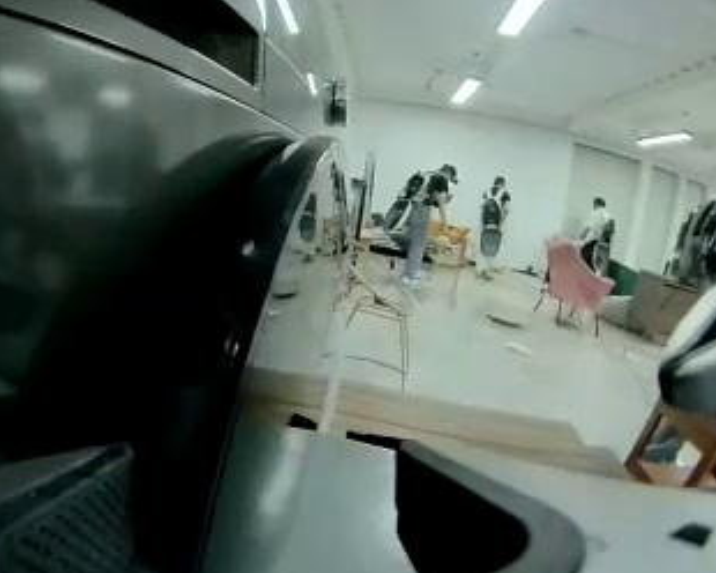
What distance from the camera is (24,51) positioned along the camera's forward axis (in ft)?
0.148

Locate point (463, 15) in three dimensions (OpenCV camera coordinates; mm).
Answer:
(1196, -2699, 3042)

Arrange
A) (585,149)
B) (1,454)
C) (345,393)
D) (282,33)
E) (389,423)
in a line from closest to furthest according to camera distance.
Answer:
(1,454) < (282,33) < (389,423) < (345,393) < (585,149)

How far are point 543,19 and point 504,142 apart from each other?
293.4 centimetres

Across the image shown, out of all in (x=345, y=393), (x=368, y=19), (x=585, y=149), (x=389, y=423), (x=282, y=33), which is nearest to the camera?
(x=282, y=33)

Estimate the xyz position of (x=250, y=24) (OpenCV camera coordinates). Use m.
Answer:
(-0.047, -0.132, 0.143)

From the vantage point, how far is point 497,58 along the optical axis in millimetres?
3917

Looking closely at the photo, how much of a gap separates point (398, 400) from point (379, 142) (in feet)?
17.429

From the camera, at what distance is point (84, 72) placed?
0.207ft

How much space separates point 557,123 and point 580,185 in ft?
3.606

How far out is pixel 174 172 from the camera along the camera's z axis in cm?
11.0

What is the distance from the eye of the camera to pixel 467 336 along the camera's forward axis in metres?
2.943

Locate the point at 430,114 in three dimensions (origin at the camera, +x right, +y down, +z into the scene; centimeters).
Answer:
(134.3, -292.9, 574.5)

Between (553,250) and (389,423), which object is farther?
(553,250)

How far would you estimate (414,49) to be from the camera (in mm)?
4057

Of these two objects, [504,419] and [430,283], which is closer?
[504,419]

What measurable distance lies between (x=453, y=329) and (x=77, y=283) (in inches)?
123.56

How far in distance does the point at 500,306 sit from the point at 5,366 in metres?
4.127

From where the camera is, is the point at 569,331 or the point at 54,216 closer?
the point at 54,216

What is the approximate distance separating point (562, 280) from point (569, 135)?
3.458 meters

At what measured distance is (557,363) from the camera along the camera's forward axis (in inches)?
107.03

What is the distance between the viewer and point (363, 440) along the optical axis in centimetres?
111.4

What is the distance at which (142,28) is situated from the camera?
78 millimetres
